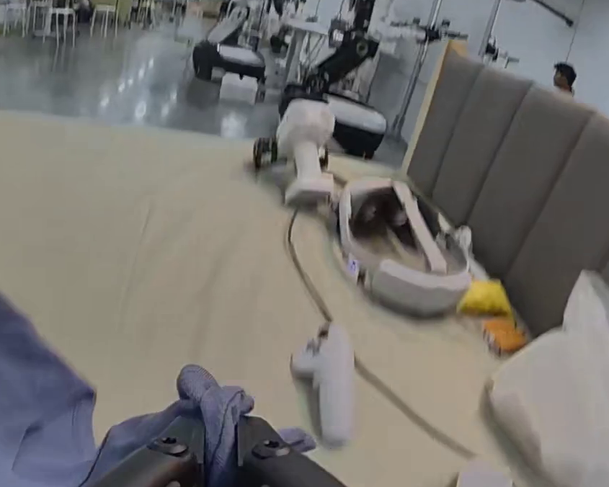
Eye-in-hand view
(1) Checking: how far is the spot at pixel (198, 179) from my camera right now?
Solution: about 72 cm
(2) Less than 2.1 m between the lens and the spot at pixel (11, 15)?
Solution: no
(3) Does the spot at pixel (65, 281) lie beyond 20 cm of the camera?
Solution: yes
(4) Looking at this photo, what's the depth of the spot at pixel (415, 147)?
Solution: about 103 cm
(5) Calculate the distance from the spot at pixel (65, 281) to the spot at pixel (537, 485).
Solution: about 58 cm
